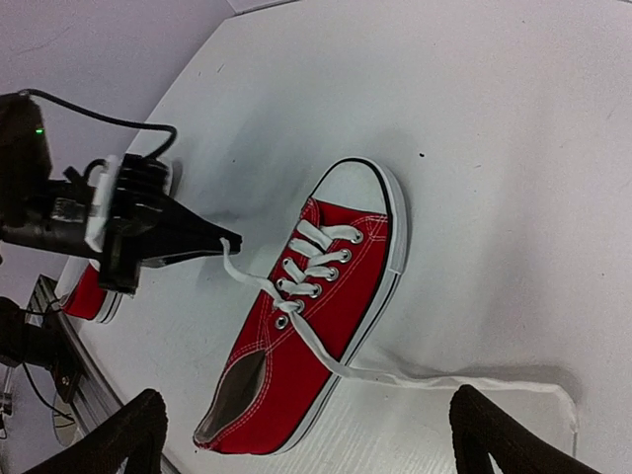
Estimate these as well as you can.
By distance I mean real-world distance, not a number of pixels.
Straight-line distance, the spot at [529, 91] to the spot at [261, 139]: 305 mm.
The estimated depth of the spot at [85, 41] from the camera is 474 mm.
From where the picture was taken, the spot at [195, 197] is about 416 mm away.
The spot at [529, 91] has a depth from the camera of 258 mm.
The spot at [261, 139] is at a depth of 399 mm.
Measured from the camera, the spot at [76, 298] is 362 mm away.
